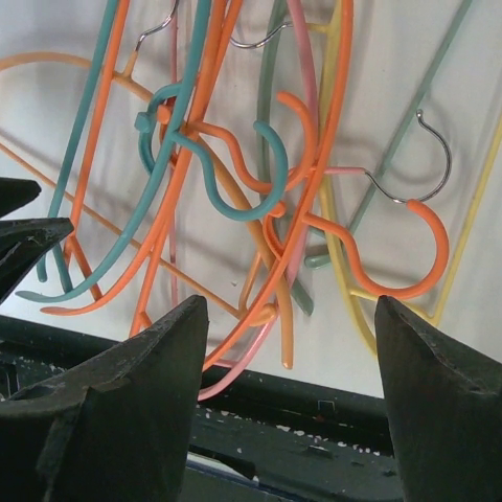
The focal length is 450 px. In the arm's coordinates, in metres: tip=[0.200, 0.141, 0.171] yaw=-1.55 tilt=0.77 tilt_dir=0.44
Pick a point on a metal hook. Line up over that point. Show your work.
Metal hook: at (395, 199)
Spot straight below the gripper: (383, 229)
Gap right in the picture ≈ 0.007 m
Gap up in the picture ≈ 0.021 m
Picture right, in the arm's axes = (cos(yaw), sin(yaw)) = (cos(-1.55), sin(-1.55)) = (0.021, -1.000)
Picture up, in the arm's axes = (-sin(yaw), cos(yaw)) = (1.000, 0.021)
Move = gap right · picture right + gap up · picture up = 0.007 · (0.021, -1.000) + 0.021 · (1.000, 0.021) = (0.021, -0.007) m
Target = tip + move = (0.200, 0.141) + (0.021, -0.007) = (0.221, 0.134) m
Length of the move = √(0.021² + (-0.007)²) = 0.022 m
Lined up already (within 0.02 m)? 0.022 ≥ 0.02, so no
